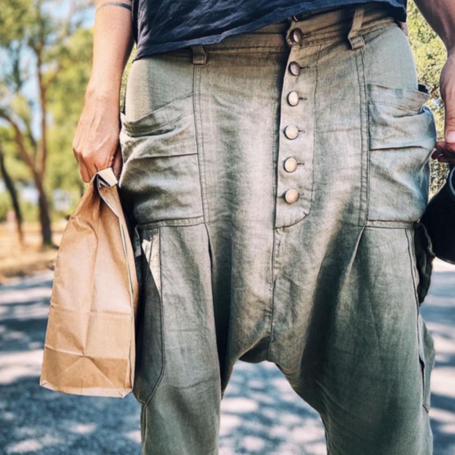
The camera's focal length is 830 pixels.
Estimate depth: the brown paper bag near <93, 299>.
About 102.8 cm
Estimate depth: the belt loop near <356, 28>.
About 99.5 cm
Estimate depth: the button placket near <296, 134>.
About 99.0 cm
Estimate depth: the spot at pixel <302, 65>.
About 99.9 cm
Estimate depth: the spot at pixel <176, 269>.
About 100.6 cm
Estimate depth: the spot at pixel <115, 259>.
About 103.0 cm
